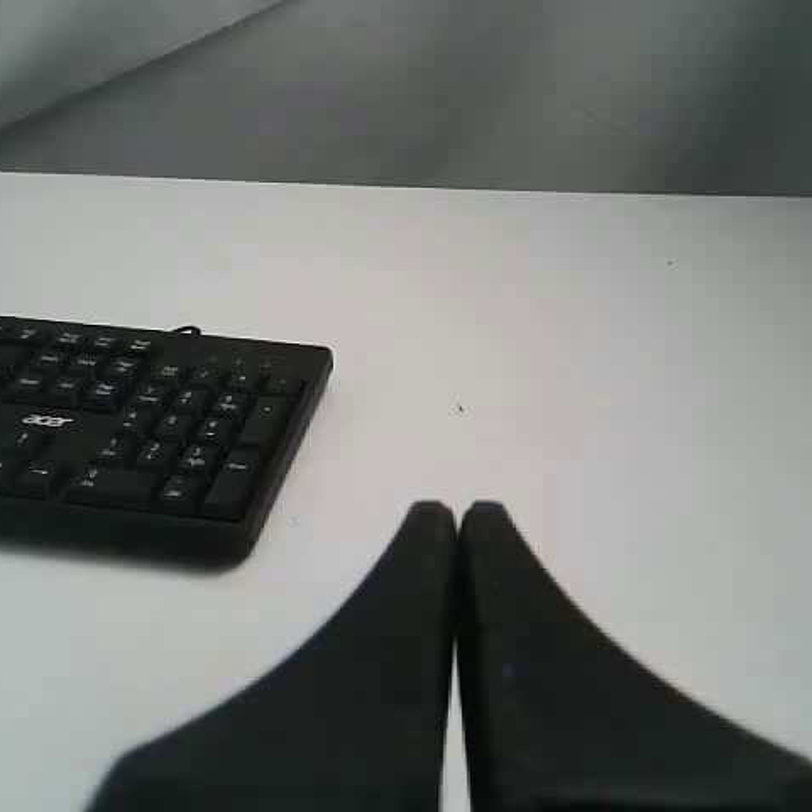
- Which direction, left or right, aligns the end effector with the keyboard at (66, 435)? Tell me briefly.
- I'm going with left.
- What distance along the pointing axis separates the jaws from the keyboard at (66, 435)? Tell me briefly.
- 24.4 cm.
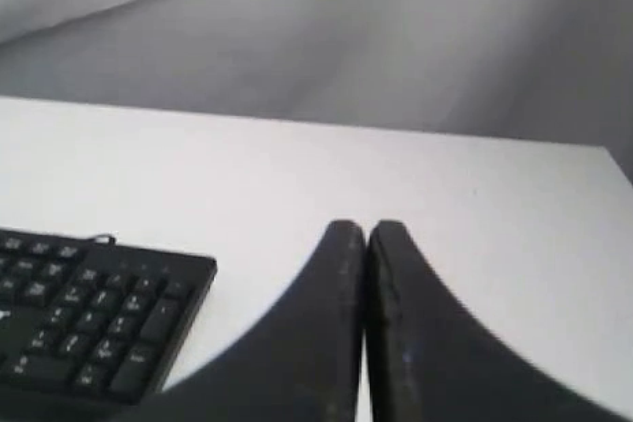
- Which direction, left or right, aligns the end effector with the keyboard at (51, 331)? Tell me briefly.
- I'm going with left.
- What distance along the pointing axis separates the jaws from the keyboard at (51, 331)? Tell me briefly.
- 22.5 cm.
